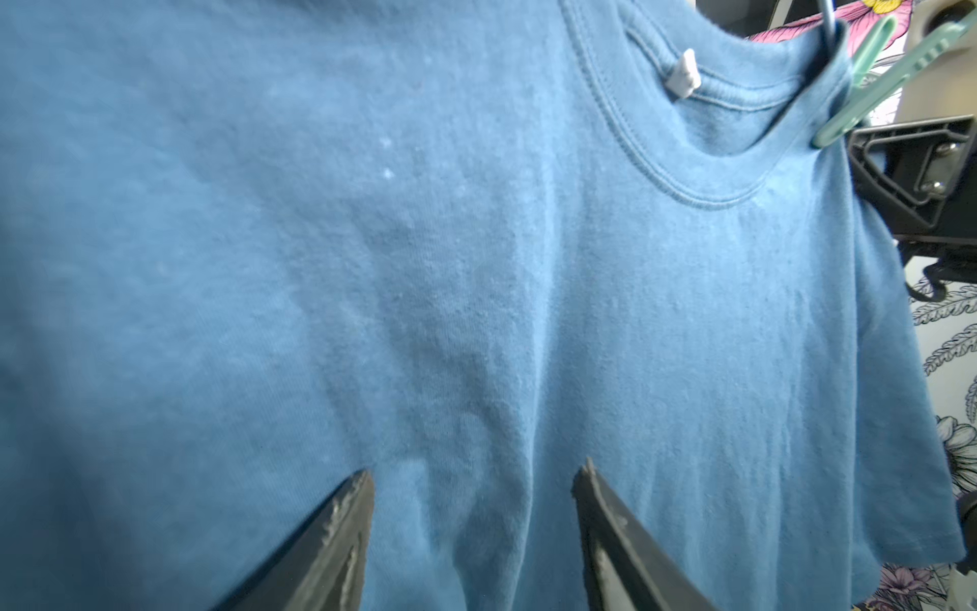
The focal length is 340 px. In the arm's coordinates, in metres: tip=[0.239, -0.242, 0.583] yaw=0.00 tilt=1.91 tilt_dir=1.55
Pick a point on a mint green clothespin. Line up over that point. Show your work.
Mint green clothespin: at (836, 126)
Spot straight below the gripper: (478, 489)
Error right in the picture ≈ 0.204 m
Error up in the picture ≈ 0.109 m
Picture right, in the arm's axes = (cos(yaw), sin(yaw)) = (cos(0.00), sin(0.00)) = (1.000, 0.000)
Picture up, in the arm's axes = (-sin(yaw), cos(yaw)) = (0.000, 1.000)
Move = error right * picture right + error up * picture up = 0.204 * (1.000, 0.000) + 0.109 * (0.000, 1.000) = (0.204, 0.109) m
New position = tip + move = (0.239, -0.242) + (0.204, 0.109) = (0.443, -0.133) m
Distance to move = sqrt(0.204^2 + 0.109^2) = 0.231 m
Lined up before the move (within 0.02 m)? 0.231 >= 0.02, so no
